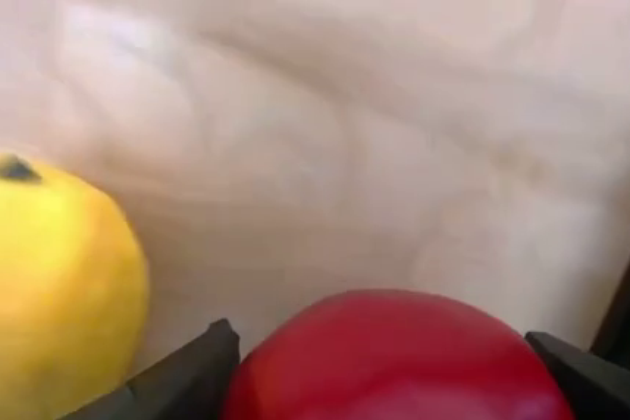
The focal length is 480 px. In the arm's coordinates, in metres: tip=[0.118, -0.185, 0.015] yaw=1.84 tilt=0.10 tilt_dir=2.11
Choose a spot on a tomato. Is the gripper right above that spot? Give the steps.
Tomato: at (400, 404)
Spot straight below the gripper: (395, 346)
Offset right in the image ≈ -0.007 m
Offset up in the image ≈ 0.014 m (measured parallel to the ground, though from here the point appears below the landing spot)
Image right, in the arm's axes = (cos(yaw), sin(yaw)) = (cos(1.84), sin(1.84)) = (-0.266, 0.964)
Image up, in the arm's axes = (-sin(yaw), cos(yaw)) = (-0.964, -0.266)
Move = offset right × image right + offset up × image up = -0.007 × (-0.266, 0.964) + 0.014 × (-0.964, -0.266) = (-0.012, -0.010) m
New position = tip + move = (0.118, -0.185) + (-0.012, -0.010) = (0.106, -0.195) m
Length of the move = √((-0.012)² + (-0.010)²) = 0.016 m
Lined up (within 0.02 m)? 0.016 < 0.02, so yes
